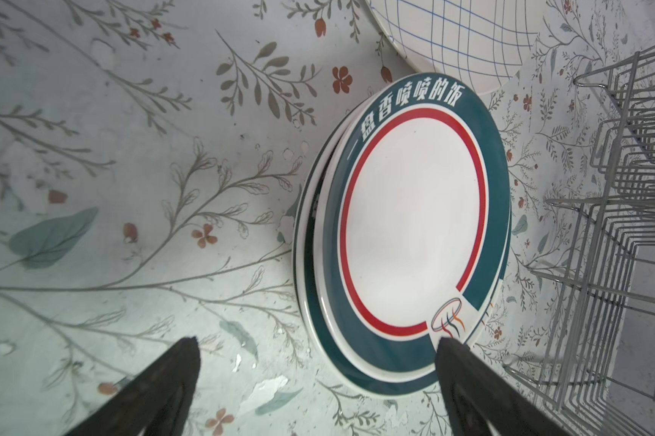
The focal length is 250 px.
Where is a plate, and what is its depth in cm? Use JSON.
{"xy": [413, 221], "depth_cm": 18.8}
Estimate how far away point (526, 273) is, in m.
0.302
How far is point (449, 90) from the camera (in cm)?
16.0
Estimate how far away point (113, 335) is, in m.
0.121
